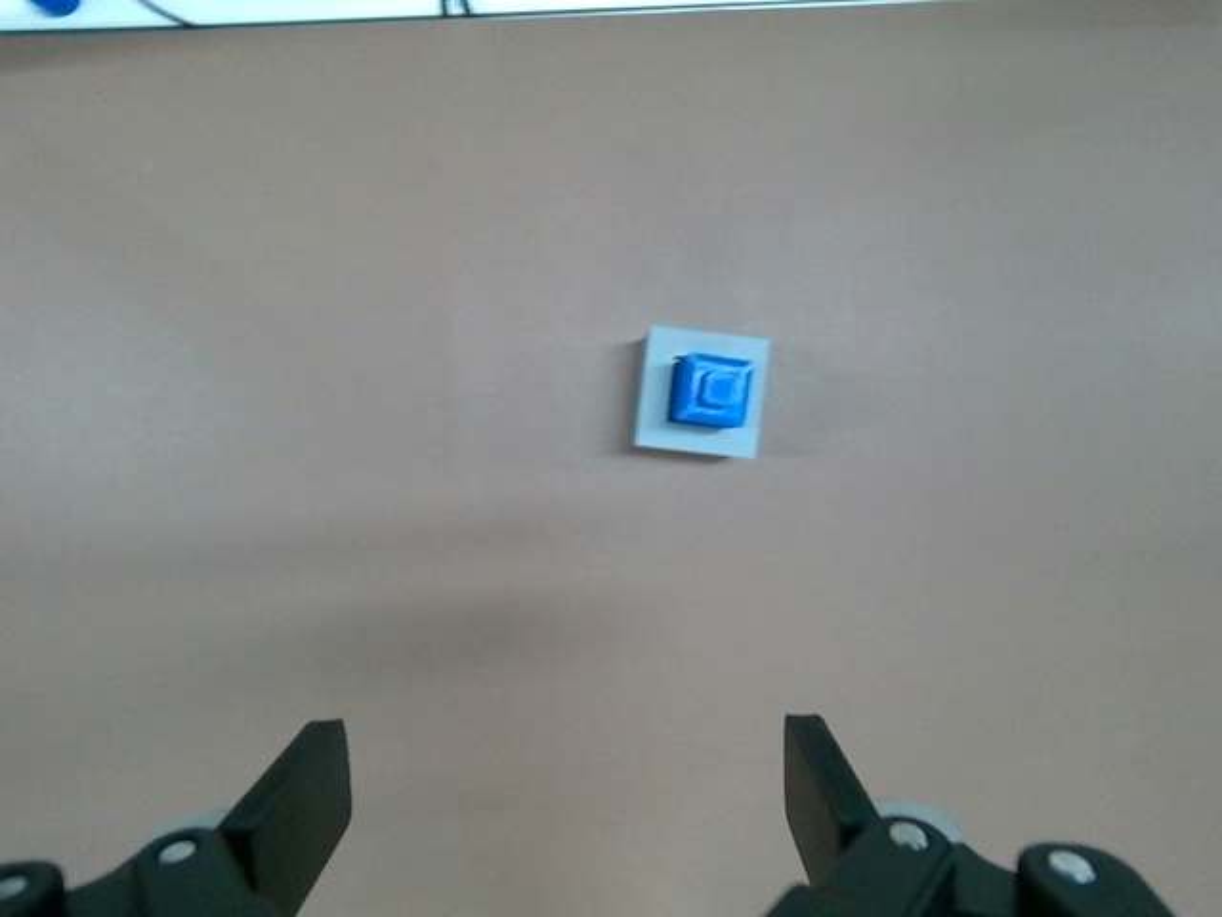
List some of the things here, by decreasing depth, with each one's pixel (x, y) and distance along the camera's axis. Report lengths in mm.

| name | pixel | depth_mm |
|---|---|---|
| light blue square block | [665, 346] | 558 |
| blue plastic cube | [709, 390] | 540 |

